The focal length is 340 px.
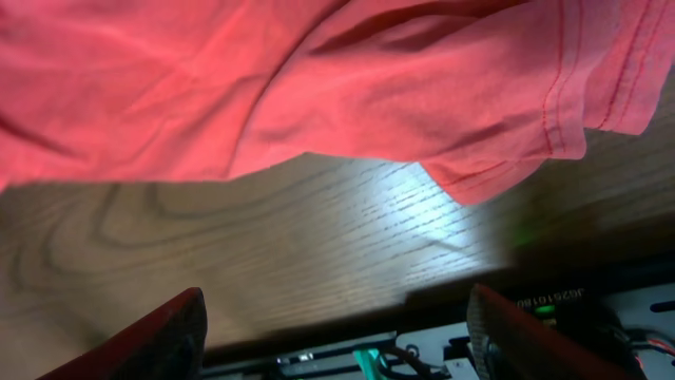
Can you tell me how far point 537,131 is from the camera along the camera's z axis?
17.3 cm

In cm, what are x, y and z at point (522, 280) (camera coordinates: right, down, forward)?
(12.6, 6.1, 22.7)

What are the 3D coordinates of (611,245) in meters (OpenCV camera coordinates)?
(0.164, 0.034, 0.201)

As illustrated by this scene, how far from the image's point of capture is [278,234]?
0.894ft

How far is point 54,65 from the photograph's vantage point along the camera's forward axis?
10.42 inches

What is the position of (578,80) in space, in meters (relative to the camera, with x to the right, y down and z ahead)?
(0.118, -0.052, 0.163)

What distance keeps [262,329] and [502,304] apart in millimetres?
291

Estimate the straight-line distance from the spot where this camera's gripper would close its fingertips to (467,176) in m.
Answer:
0.128

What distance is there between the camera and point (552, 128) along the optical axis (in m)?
0.173

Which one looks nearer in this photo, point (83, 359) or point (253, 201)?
point (83, 359)

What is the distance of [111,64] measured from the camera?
24.9 cm

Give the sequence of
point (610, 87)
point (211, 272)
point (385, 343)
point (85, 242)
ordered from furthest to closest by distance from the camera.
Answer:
point (85, 242), point (211, 272), point (385, 343), point (610, 87)

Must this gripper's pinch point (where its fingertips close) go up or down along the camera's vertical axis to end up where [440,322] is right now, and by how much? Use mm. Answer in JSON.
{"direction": "down", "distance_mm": 58}

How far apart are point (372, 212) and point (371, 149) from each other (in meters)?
0.050

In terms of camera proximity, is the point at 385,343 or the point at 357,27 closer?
the point at 357,27

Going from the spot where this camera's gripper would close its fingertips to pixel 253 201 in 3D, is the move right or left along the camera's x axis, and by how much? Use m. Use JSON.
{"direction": "left", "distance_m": 0.062}

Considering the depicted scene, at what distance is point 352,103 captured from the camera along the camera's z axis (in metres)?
0.205

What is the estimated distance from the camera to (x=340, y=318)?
0.291 meters

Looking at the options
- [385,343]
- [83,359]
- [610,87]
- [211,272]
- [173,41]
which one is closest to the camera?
[83,359]

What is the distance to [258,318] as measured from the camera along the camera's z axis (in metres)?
0.323

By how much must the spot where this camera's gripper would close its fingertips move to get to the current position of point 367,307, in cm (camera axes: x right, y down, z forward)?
(2.7, 6.2, 18.2)

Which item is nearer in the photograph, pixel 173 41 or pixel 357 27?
pixel 357 27

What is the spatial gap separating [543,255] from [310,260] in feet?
0.536

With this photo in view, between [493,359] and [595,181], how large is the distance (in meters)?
0.160

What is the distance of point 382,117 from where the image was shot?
198mm

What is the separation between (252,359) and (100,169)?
8.73 inches

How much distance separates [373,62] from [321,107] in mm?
43
